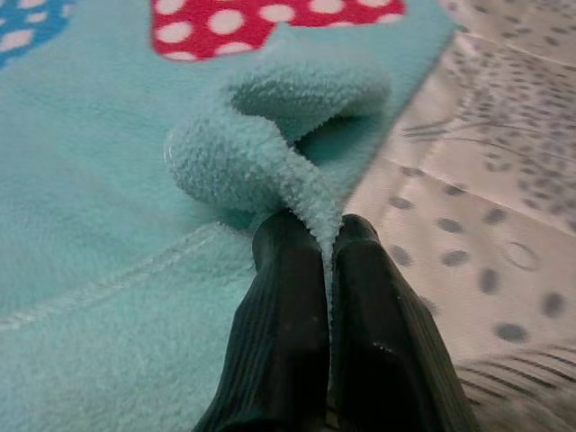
depth at the blanket at <271, 153> (meters):
0.08
the blanket at <271, 153> / the point at <114, 146> distance (meters):
0.06
range the point at <480, 314> to the point at <133, 230> (meters):
0.10
range to the point at <152, 314> (meters):
0.09
depth to the point at <286, 215> (meters):
0.08
range the point at <484, 145> to the point at <152, 314> (meters):
0.12
the point at <114, 146> depth (meters):
0.12
